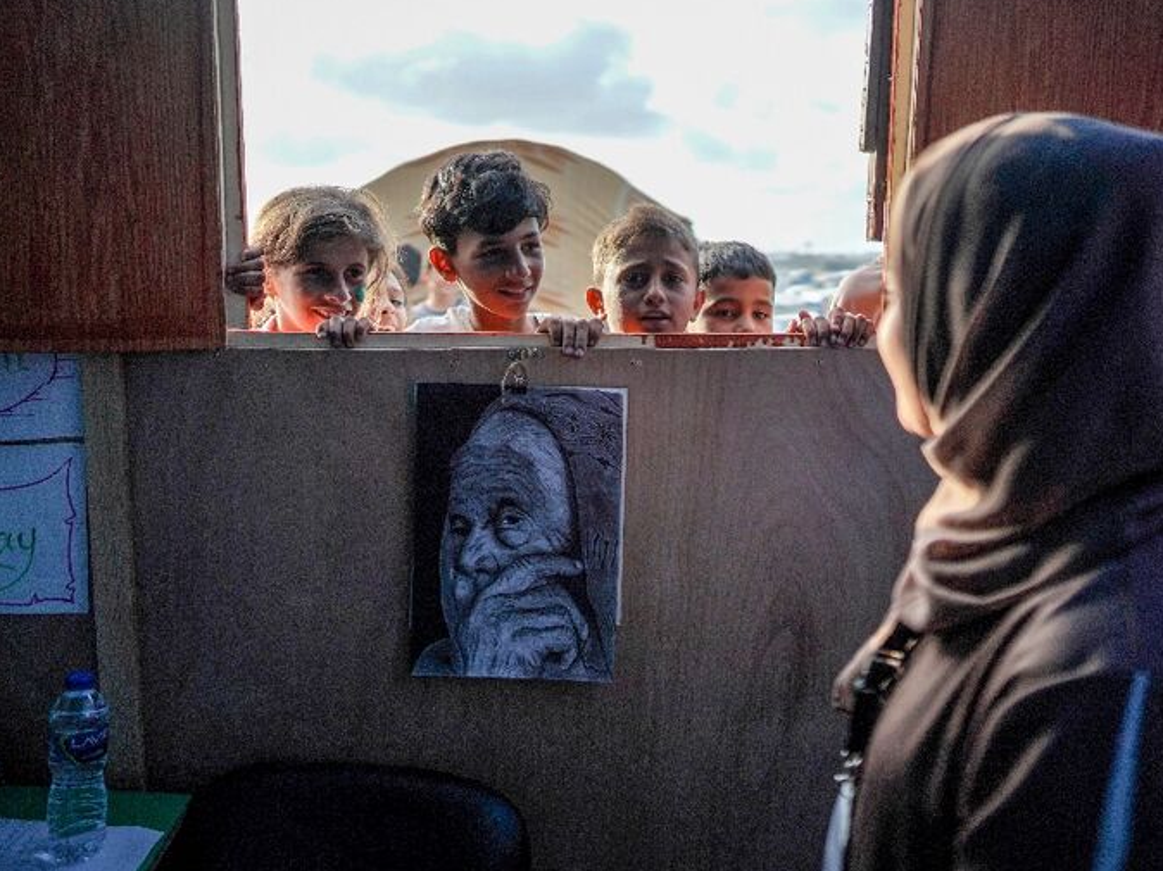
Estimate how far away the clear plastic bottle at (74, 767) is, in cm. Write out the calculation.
Opposite edges: (79, 670), (76, 862)
Real size ≈ 30.9 cm
Size in the image = √((79 − 76)² + (862 − 670)²) = 192 px
Focal length ≈ 910 px
Depth = focal length × real size / size in the image = 910 × 30.9 / 192 = 146.5 cm
